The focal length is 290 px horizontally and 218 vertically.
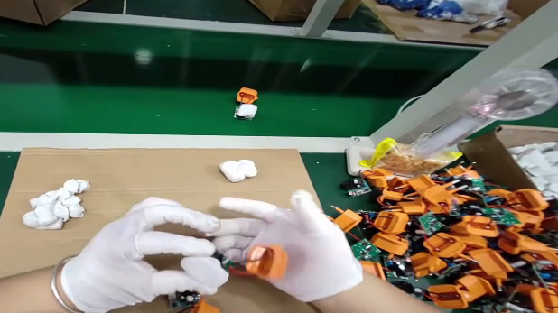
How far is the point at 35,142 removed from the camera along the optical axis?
310mm

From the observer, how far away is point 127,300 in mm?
180

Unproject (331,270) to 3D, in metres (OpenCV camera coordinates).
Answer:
(0.041, 0.123, 0.243)

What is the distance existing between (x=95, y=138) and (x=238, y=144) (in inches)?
7.90

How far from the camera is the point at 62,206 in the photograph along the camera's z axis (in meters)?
0.257

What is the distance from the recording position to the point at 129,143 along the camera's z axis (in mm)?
359

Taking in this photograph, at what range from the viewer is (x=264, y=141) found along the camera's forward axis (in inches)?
17.63

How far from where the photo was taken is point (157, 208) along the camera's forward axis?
20.5cm

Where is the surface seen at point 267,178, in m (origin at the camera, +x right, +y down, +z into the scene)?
(-0.018, 0.041, 0.401)

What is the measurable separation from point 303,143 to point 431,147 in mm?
155

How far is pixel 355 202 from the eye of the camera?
0.434m

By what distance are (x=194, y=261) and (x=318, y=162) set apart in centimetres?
30.9

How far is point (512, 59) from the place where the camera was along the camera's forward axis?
380mm

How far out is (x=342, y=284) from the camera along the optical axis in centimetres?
24.5

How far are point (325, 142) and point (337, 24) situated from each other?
54.6 cm

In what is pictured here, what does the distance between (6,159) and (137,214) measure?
0.256m

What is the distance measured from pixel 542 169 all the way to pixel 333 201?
0.361 metres

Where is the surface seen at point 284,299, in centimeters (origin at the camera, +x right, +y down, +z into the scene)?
(0.7, 20.0, 29.6)
